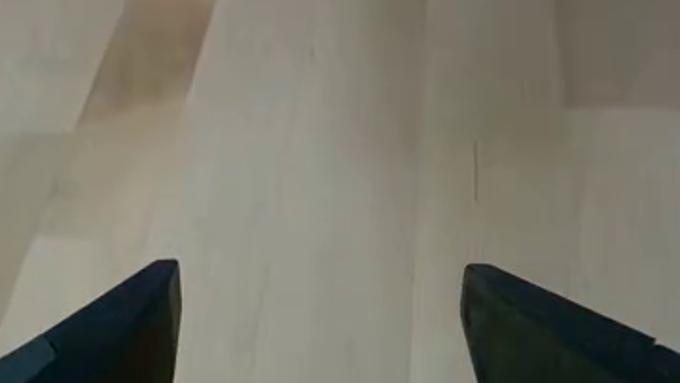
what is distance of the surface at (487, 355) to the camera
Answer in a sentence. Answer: It's roughly 100 millimetres from the lens.
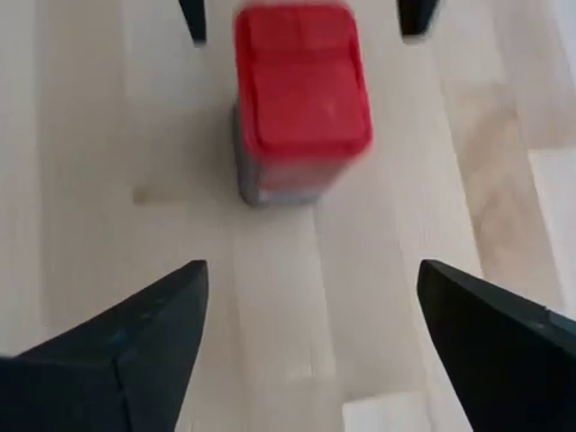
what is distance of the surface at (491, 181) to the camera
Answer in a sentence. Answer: It's roughly 241 millimetres from the lens.
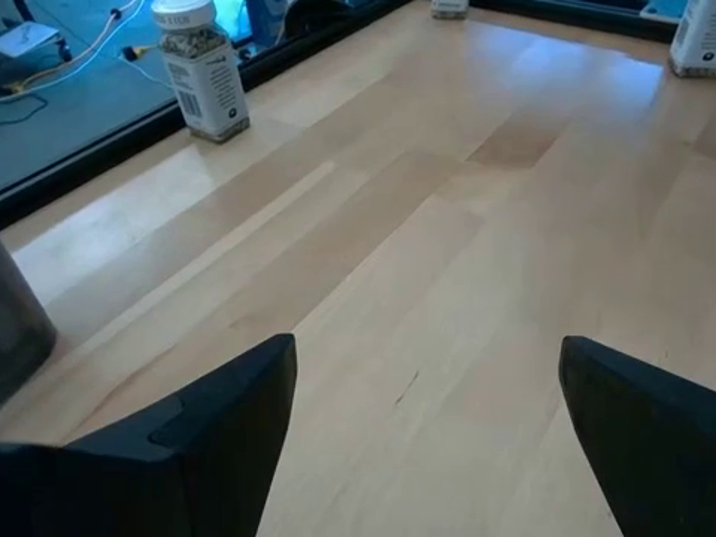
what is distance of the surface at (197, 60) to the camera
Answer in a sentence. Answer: It's roughly 375 millimetres from the lens.
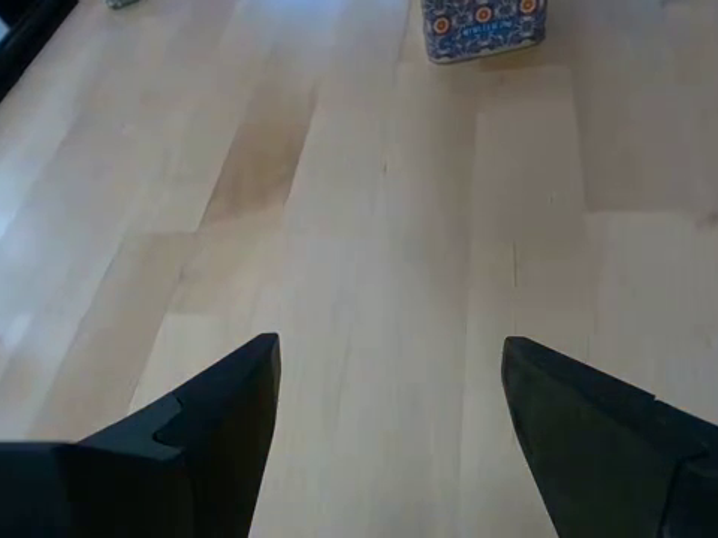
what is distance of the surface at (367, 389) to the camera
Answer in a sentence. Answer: It's roughly 186 millimetres from the lens.
